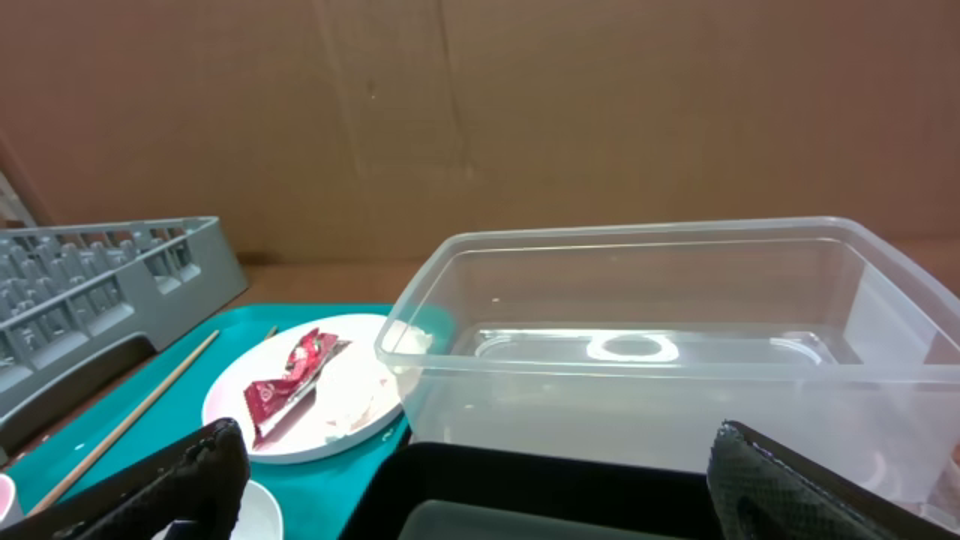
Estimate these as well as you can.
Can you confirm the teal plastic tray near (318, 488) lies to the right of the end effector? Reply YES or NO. NO.
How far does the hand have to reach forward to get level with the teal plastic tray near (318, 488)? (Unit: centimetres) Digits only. 16.3
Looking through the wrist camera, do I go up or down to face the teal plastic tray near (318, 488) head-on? down
